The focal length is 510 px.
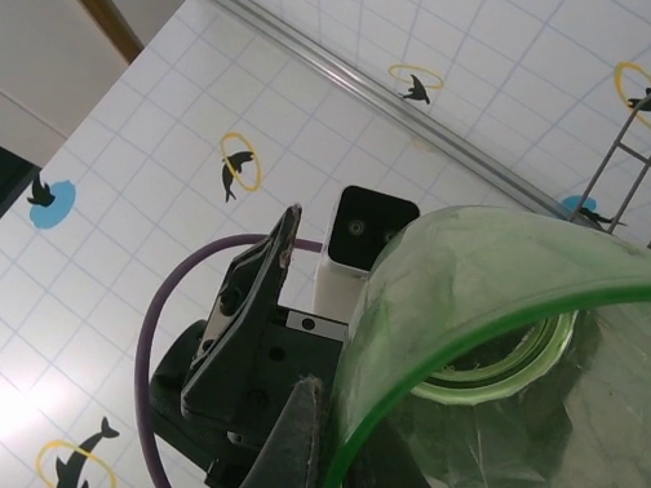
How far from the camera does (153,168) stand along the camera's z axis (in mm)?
878

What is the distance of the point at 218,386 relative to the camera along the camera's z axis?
172mm

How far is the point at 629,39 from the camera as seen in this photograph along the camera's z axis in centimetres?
47.3

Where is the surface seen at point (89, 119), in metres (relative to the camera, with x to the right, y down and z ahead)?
(-0.423, -0.224, 0.890)

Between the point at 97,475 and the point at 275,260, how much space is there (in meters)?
0.832

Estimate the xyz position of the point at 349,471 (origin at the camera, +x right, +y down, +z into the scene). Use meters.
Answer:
(0.003, 0.032, 0.073)

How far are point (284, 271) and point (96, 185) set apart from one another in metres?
0.829

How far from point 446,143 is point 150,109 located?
52.5 cm

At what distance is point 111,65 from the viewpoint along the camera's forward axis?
2380mm

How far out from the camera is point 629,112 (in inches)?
21.96

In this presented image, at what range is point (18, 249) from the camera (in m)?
0.859

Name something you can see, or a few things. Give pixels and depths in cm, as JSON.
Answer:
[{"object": "wall", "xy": [191, 202], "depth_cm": 86.9}]

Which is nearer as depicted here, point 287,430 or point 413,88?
point 287,430

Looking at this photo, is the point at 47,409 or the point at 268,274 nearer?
the point at 268,274

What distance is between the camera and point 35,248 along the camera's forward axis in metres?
0.859

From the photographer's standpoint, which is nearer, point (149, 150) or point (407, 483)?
point (407, 483)

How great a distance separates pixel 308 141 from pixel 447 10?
0.350 metres

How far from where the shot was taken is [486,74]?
66.0cm
